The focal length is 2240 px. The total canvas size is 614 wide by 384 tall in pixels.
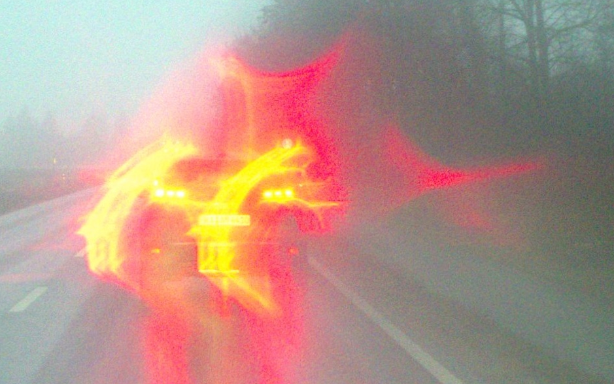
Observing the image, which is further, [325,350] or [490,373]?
[325,350]

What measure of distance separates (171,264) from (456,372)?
652cm

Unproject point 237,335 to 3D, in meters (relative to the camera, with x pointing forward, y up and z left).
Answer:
(22.50, -1.44, 0.70)

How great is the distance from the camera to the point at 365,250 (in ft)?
72.7

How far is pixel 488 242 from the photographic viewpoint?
1755 inches

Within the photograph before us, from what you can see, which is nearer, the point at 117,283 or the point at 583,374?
the point at 583,374

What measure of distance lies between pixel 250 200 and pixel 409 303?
1895 mm

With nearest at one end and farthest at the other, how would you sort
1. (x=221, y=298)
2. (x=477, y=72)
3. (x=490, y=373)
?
(x=490, y=373) < (x=221, y=298) < (x=477, y=72)

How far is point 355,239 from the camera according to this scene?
22185 millimetres

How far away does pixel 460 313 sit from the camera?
22.7 metres

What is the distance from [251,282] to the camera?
73.6ft

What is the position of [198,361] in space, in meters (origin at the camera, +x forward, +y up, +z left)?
(22.01, -1.65, 1.06)

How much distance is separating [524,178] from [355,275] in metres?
25.9

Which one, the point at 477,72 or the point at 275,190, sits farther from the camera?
the point at 477,72

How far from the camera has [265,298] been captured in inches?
876

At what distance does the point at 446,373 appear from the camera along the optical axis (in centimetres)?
1599

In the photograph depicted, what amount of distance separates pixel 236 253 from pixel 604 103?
1693 cm

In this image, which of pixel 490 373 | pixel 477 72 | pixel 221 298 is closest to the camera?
pixel 490 373

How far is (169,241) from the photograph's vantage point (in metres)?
22.1

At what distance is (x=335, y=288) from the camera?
22.2 meters

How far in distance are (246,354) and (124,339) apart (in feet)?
3.95

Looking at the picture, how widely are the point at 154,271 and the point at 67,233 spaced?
93 cm

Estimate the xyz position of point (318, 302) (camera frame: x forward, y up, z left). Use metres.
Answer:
(22.12, -1.09, -0.12)
